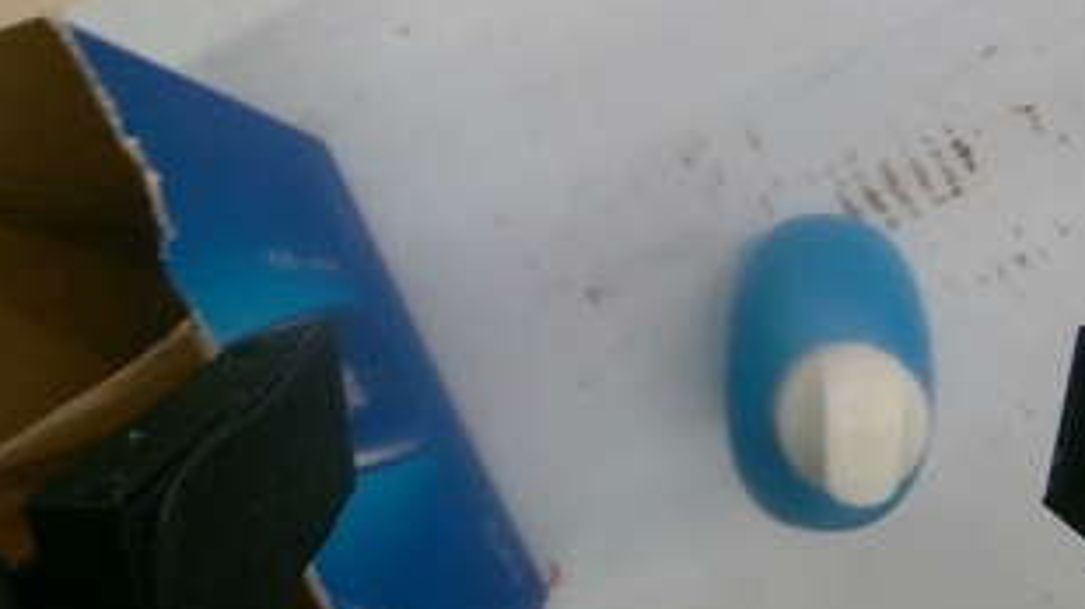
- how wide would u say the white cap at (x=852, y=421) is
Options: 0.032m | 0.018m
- 0.032m
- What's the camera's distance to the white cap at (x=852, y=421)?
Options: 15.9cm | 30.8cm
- 15.9cm
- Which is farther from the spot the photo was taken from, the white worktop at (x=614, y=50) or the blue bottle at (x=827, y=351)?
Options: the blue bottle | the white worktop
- the white worktop
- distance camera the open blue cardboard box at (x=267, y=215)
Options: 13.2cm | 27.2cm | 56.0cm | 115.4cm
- 27.2cm
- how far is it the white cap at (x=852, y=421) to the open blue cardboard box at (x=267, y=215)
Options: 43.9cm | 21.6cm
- 21.6cm
